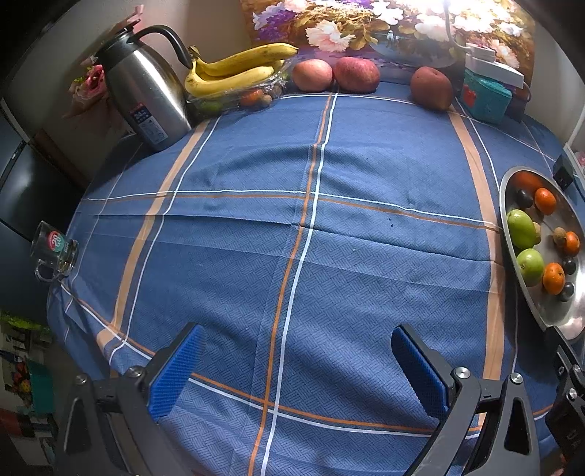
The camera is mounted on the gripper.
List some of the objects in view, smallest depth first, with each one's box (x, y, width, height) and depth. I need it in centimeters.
1. red apple: [334, 57, 46, 36], 26.7 cm
2. red apple: [291, 59, 42, 33], 28.4 cm
3. yellow banana: [185, 66, 89, 31], 28.4 cm
4. clear plastic fruit container: [187, 61, 105, 59], 30.2 cm
5. green apple: [196, 100, 27, 17], 32.5 cm

